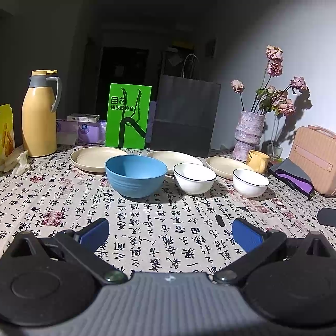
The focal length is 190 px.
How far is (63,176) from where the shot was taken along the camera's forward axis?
0.497 metres

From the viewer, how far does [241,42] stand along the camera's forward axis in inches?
60.45

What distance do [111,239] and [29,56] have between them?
131.17 inches

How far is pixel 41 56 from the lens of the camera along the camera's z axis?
2147 mm

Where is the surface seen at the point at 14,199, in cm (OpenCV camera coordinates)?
(-36.3, 7.2, 34.8)

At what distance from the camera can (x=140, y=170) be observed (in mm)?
531

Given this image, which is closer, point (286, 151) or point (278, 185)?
point (278, 185)

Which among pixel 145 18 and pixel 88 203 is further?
pixel 145 18

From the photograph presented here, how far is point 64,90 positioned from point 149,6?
245.8 centimetres

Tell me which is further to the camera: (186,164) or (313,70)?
(313,70)

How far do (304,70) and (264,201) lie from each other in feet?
2.982

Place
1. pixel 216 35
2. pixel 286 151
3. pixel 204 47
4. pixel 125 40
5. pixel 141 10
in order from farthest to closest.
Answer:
pixel 125 40, pixel 141 10, pixel 204 47, pixel 216 35, pixel 286 151

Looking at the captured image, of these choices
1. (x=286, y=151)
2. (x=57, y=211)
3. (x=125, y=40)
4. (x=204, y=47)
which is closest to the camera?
(x=57, y=211)

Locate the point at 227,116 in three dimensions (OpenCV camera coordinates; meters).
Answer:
(0.612, -0.529, 1.881)

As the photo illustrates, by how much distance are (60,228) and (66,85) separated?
9.520ft

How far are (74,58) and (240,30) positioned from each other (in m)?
2.503

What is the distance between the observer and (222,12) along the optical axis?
1.910m

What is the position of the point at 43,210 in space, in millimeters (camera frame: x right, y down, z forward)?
(-267, 88, 346)

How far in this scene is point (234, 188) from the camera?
0.583m

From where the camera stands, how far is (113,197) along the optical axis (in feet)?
1.461

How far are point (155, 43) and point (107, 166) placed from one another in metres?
4.879

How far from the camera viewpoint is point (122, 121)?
2.582 ft

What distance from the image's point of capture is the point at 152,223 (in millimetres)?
379
